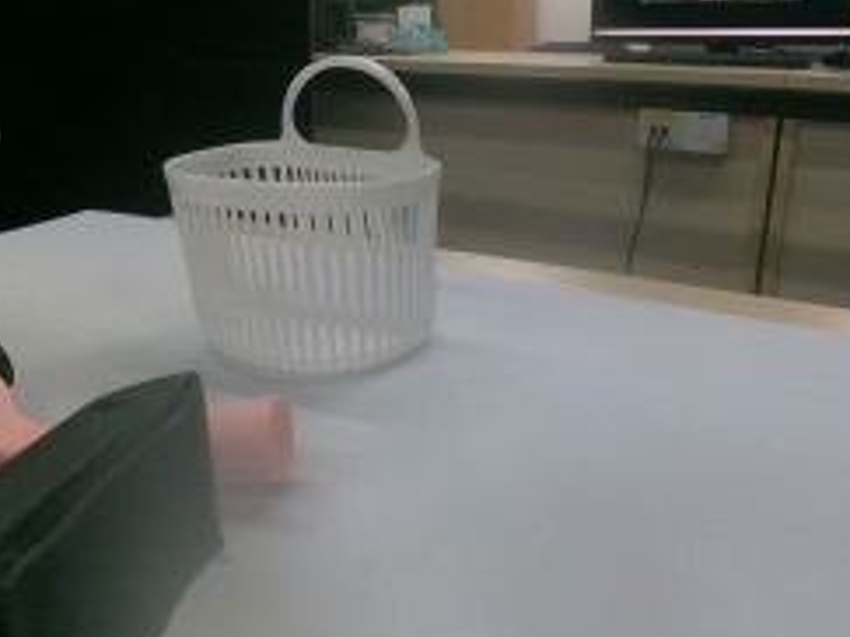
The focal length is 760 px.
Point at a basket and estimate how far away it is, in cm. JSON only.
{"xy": [302, 215], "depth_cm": 32.9}
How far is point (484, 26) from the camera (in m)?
2.492
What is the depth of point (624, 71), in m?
1.440
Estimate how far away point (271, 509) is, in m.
0.270
